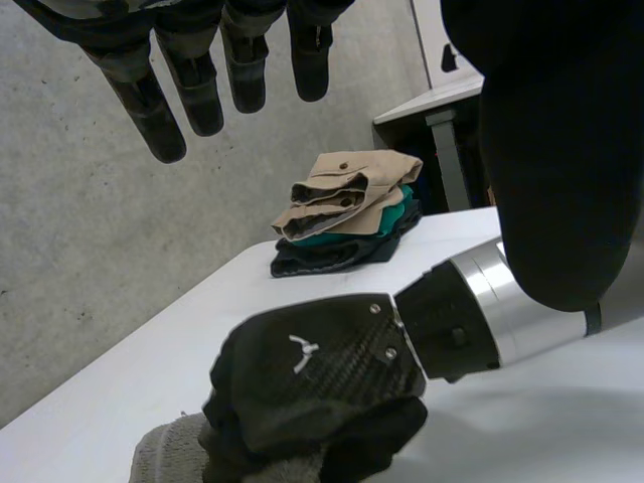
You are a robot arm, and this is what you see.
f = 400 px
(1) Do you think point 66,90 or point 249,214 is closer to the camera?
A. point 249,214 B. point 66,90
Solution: B. point 66,90
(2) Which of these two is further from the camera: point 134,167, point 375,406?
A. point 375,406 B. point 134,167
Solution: B. point 134,167
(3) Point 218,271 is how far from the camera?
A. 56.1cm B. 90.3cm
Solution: B. 90.3cm
